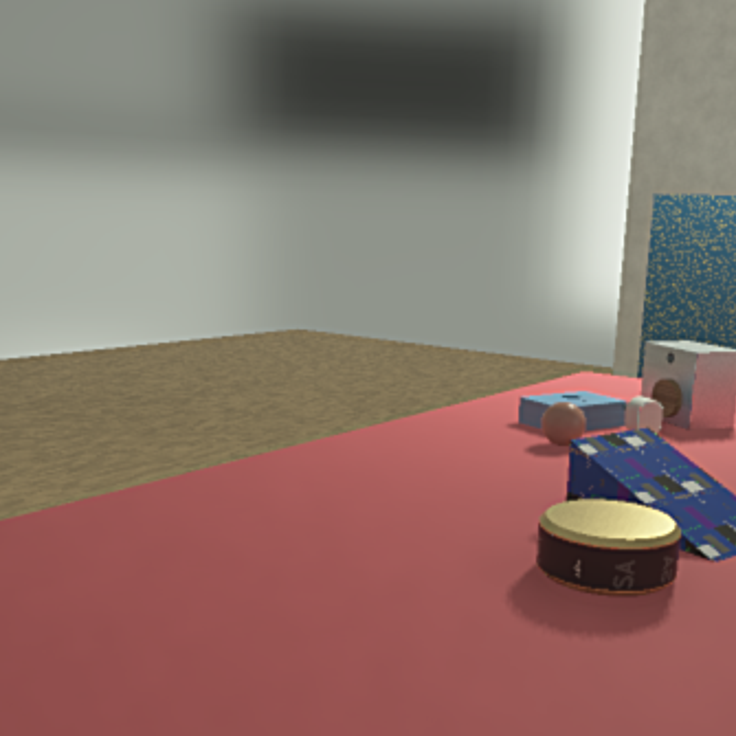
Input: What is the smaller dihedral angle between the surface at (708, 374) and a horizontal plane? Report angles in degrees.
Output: 90
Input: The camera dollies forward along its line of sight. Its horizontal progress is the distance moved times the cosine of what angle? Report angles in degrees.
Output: 9
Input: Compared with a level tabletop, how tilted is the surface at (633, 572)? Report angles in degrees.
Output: 90
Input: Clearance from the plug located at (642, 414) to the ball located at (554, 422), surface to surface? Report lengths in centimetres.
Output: 7.3
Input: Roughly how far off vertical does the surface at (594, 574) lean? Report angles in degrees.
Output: 0
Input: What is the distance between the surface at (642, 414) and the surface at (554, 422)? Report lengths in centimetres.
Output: 11.7
